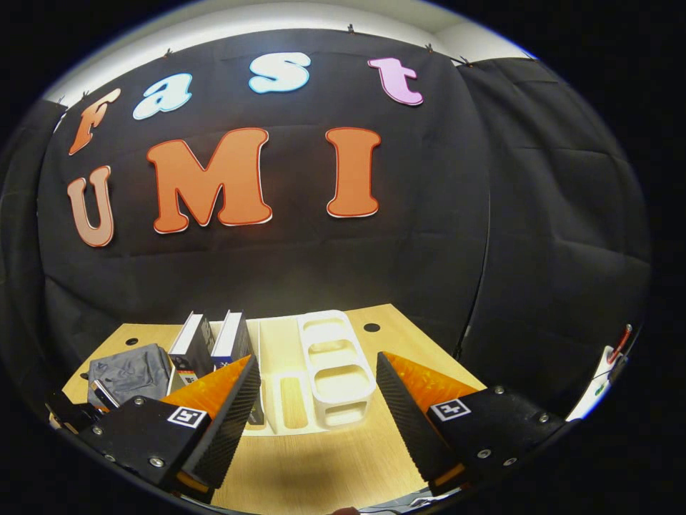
[INFO] spatial distance point 246,120 to point 429,411 (mm): 747
[INFO] point 441,152 depth from viewpoint (mm): 726
[INFO] viewer distance to point 359,96 (mm): 577
[INFO] depth separation point 429,411 to point 130,274 (mm): 457
